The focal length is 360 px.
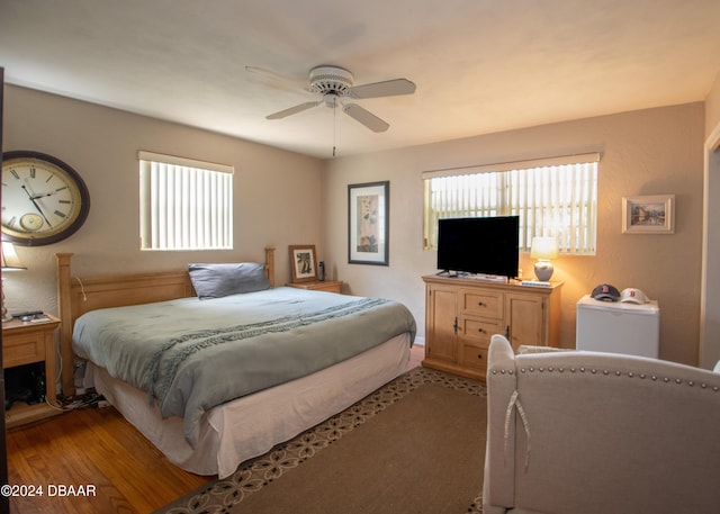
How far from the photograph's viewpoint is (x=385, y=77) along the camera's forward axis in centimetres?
265

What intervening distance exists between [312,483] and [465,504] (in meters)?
0.83

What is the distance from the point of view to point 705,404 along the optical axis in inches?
39.2

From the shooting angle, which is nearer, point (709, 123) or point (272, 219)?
point (709, 123)

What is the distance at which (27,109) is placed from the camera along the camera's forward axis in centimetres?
293

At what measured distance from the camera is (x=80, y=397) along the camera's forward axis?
3064mm

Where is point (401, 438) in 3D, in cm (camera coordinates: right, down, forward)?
(28, 125, 251)

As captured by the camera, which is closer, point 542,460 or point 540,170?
point 542,460

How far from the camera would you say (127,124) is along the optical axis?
137 inches

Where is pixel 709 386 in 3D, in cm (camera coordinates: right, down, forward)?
(95, 35, 100)

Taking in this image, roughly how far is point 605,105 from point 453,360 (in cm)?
274

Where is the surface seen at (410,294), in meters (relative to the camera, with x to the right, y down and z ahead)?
(0.66, 0.49, 4.79)

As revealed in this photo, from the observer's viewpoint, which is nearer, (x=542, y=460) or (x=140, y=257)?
(x=542, y=460)

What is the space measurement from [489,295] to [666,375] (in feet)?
8.39

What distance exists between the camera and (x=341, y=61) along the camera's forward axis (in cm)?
242

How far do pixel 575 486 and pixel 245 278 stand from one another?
362 centimetres

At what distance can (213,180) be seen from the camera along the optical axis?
4.27 m

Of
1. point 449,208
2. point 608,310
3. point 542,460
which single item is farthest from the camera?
point 449,208

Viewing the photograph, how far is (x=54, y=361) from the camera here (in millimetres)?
2838

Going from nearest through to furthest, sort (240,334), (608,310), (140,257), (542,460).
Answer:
(542,460)
(240,334)
(608,310)
(140,257)

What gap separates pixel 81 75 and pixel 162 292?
202 cm

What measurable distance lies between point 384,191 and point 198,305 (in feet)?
8.98

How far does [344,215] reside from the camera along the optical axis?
17.7 feet
